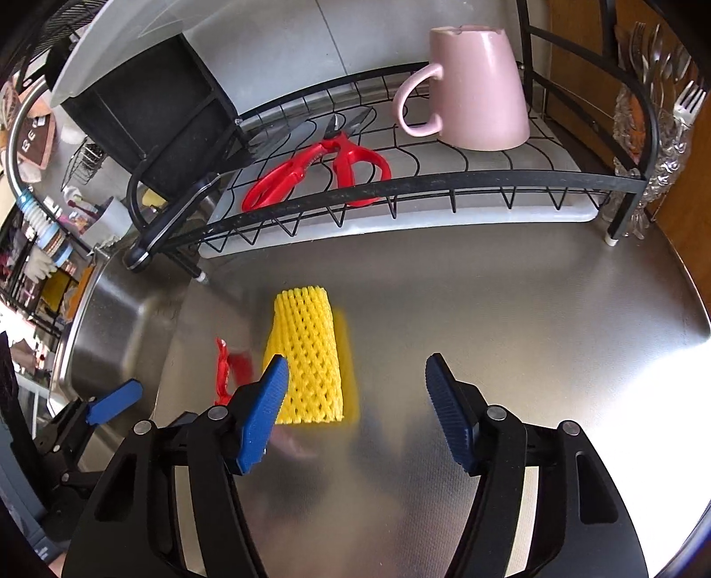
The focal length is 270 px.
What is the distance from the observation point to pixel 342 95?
0.943 ft

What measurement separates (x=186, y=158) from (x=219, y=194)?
62mm

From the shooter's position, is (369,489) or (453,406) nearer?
(453,406)

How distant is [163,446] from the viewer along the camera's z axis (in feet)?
0.202

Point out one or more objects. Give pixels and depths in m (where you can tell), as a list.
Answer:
- red wrapper [227, 369]: 0.183 m
- foam net [307, 356]

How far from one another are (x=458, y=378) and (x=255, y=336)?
0.155m

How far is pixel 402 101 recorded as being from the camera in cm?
16.2

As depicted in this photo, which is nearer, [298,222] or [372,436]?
[372,436]

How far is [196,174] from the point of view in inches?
9.95

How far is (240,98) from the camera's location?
29.4cm

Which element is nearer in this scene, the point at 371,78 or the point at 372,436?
the point at 372,436

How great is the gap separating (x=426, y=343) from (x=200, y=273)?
237mm

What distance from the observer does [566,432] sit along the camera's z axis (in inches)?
2.36

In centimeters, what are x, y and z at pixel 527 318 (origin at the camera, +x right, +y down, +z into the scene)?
(11.2, 1.6, 15.2)

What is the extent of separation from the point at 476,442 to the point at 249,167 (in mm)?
328

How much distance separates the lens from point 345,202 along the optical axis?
14.7 cm

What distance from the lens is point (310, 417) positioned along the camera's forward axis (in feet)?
0.442

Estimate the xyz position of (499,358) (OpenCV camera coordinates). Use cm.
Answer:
(8.8, 4.0, 14.7)
